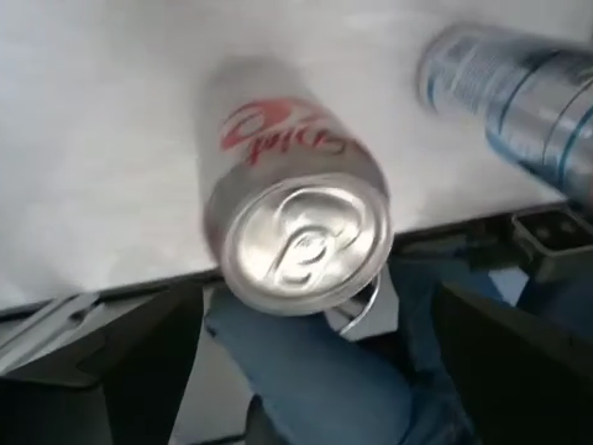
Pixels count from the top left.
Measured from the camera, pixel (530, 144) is 16 cm away.
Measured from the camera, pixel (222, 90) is 22 cm away.
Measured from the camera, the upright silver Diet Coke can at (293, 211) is 13 cm away.
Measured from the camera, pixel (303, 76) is 22 cm away.
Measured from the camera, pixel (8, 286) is 25 cm away.
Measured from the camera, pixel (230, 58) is 21 cm away.
